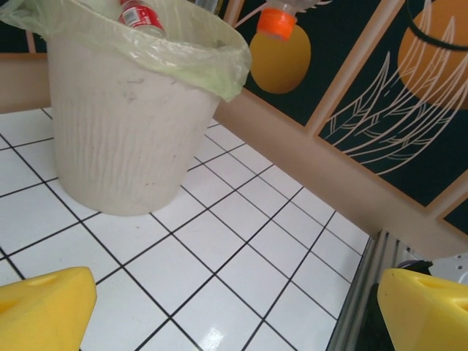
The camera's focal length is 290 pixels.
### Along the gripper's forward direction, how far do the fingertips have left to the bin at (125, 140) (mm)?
282 mm

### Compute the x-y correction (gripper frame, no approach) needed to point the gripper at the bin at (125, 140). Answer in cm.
14.0 cm to the left; 4.9 cm down

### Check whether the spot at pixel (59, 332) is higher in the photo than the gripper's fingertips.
no

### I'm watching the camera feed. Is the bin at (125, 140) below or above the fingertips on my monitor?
above

